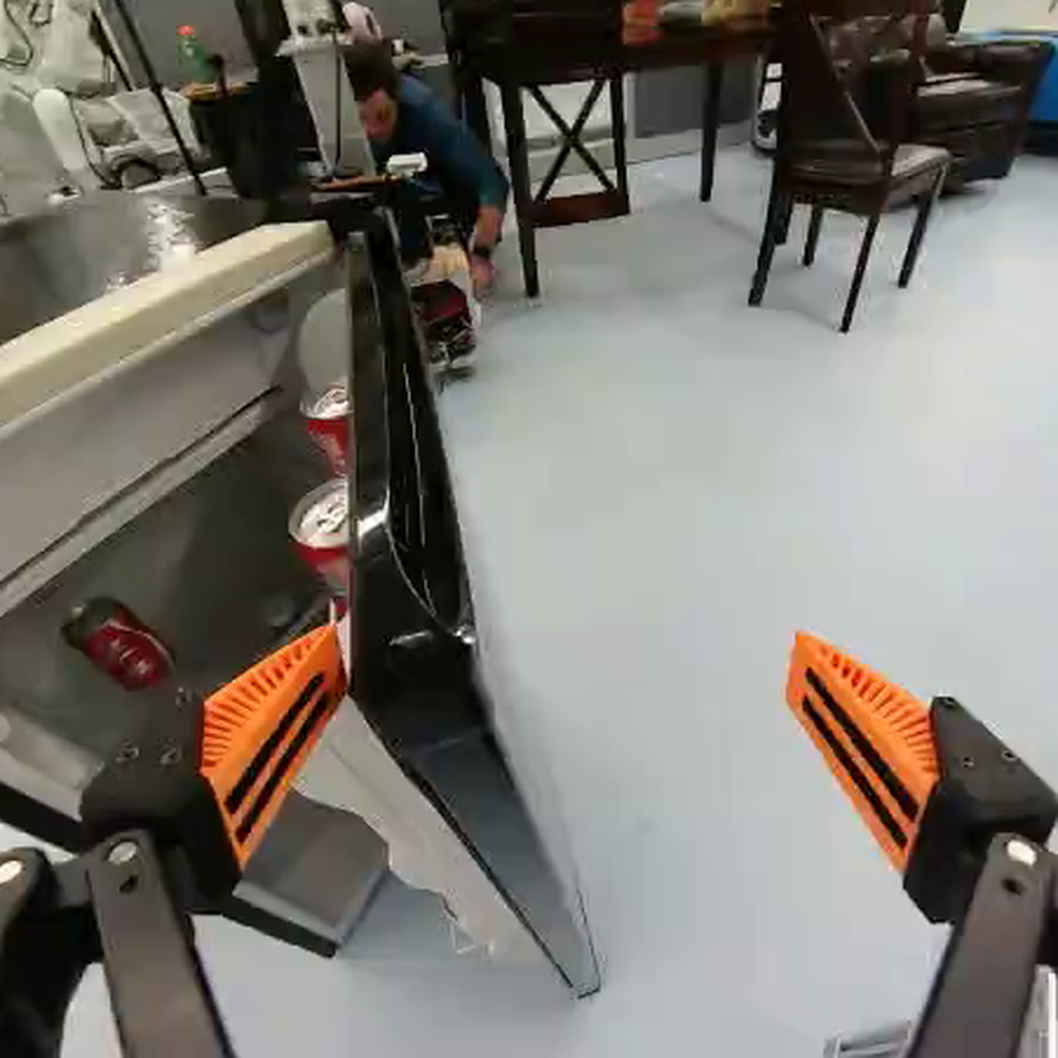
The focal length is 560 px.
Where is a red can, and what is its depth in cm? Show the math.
Pixel: (99, 625)
Endpoints: (78, 608), (162, 679)
Apparent span = sqrt((162 - 78)^2 + (679 - 608)^2) = 110 px
True span: about 11.2 cm
Depth = focal length * true span / apparent span = 560 * 11.2 / 110 = 57.0 cm
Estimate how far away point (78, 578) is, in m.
0.557
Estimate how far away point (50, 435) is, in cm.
39.0
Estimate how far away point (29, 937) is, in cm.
9.2
